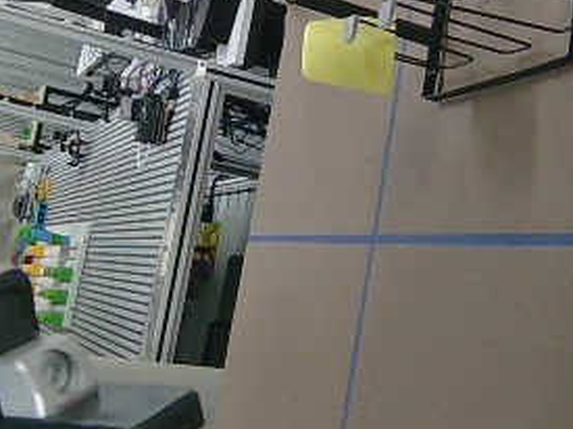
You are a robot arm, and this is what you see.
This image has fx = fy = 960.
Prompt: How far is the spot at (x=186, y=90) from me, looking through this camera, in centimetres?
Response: 206.9

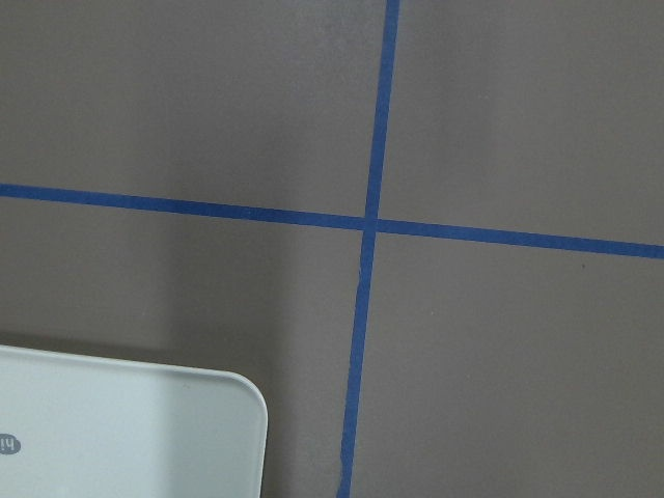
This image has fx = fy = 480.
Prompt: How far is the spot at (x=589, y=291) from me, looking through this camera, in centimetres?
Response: 36.3

